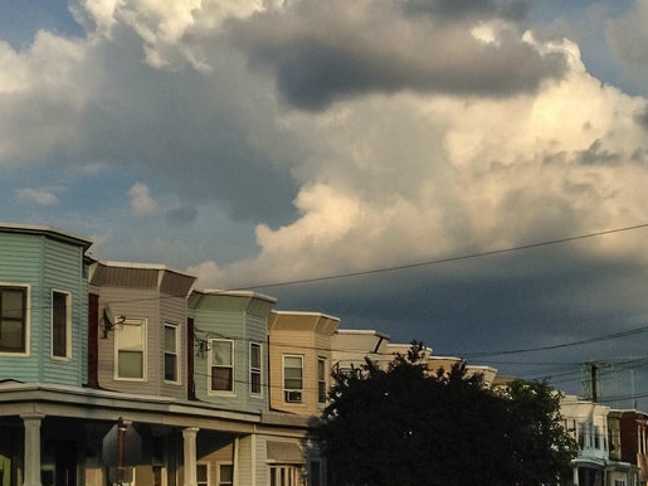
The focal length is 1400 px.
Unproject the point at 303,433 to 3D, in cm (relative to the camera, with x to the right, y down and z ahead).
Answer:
(-62, 580, 4281)

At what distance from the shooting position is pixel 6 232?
3161 cm

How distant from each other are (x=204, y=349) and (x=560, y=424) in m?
36.4

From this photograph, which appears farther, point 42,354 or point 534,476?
point 534,476

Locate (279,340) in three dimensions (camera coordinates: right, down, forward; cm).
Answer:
(-149, 329, 4734)

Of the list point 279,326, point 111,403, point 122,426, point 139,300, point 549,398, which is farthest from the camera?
point 549,398

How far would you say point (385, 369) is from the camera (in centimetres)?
4990

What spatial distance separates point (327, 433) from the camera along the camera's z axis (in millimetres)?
41252

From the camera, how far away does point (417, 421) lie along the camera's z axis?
40239mm

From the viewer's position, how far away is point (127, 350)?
3647 centimetres

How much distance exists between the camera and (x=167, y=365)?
37.8 meters

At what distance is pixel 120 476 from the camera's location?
2243 centimetres

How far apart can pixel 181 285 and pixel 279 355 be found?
32.2 feet

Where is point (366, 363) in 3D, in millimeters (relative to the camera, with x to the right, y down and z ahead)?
(1277, 3591, 42023)

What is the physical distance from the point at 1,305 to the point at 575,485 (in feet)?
179

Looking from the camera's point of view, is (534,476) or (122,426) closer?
(122,426)

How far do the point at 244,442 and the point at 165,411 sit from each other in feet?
23.5

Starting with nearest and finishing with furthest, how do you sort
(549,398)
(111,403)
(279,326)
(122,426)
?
(122,426) < (111,403) < (279,326) < (549,398)

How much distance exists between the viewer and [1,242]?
104ft

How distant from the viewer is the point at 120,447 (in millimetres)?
22093

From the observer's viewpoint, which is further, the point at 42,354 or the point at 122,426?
the point at 42,354

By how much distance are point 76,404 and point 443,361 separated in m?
34.3

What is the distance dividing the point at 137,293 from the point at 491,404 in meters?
11.4
